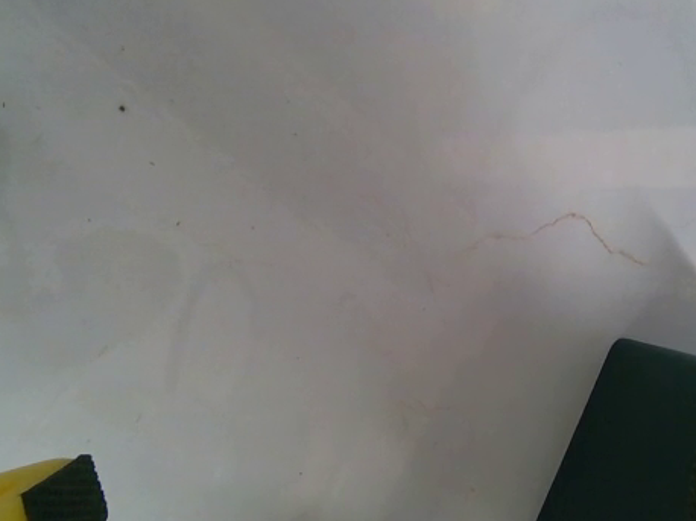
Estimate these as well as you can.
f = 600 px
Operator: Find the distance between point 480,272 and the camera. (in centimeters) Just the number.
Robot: 23.7
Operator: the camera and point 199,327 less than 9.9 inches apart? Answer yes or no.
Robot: Yes.
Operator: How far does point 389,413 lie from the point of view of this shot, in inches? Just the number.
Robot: 8.6
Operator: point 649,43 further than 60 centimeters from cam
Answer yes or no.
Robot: No.
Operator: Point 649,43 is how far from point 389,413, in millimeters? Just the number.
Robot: 218
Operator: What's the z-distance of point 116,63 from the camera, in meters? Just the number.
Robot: 0.155
